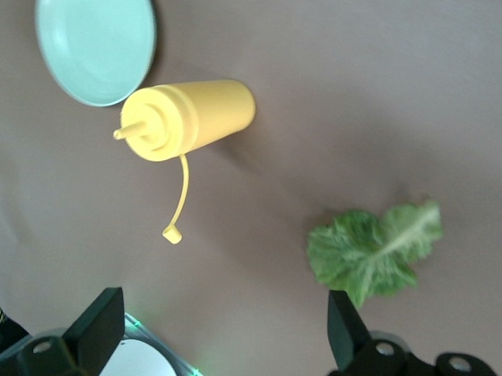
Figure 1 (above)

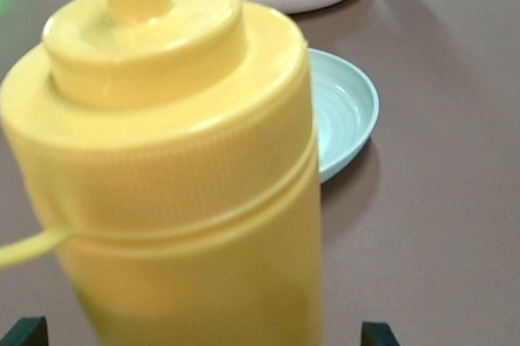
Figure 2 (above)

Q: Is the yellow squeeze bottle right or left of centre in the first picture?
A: left
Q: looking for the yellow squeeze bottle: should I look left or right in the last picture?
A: left
